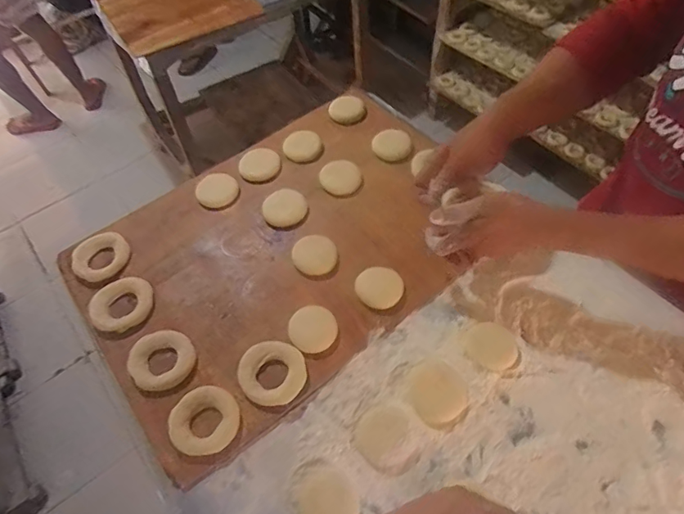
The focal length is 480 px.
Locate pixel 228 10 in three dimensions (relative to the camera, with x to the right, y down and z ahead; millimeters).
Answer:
(-348, -758, 1461)

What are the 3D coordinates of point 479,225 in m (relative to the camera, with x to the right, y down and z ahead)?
(0.168, -0.038, 0.581)

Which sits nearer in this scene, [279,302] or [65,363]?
[279,302]

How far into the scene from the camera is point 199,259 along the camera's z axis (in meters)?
0.705

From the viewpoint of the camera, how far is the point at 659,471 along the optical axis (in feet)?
1.695

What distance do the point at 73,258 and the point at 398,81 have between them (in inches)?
74.66

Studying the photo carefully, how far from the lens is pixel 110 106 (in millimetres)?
2131

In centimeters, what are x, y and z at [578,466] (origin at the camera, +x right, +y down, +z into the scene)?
(26.2, 23.2, 52.5)

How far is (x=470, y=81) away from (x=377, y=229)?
1.622 meters

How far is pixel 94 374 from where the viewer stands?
1648 millimetres

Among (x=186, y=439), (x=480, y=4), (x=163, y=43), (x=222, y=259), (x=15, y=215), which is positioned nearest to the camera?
(x=186, y=439)

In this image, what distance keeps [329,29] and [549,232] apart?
2002 mm

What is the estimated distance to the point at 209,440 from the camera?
55.5 centimetres

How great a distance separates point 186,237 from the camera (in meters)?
0.743

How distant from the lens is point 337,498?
1.729 ft

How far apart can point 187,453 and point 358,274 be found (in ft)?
1.030

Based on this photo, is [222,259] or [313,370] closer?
[313,370]

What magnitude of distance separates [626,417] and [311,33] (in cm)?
212.9

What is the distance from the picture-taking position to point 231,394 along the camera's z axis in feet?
1.936

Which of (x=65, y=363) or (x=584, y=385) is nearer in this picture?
(x=584, y=385)

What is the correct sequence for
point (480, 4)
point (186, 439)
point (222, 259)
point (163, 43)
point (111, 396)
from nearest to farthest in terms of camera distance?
point (186, 439) → point (222, 259) → point (163, 43) → point (111, 396) → point (480, 4)

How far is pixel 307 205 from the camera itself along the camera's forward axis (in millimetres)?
759

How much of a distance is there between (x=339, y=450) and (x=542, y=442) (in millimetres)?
232
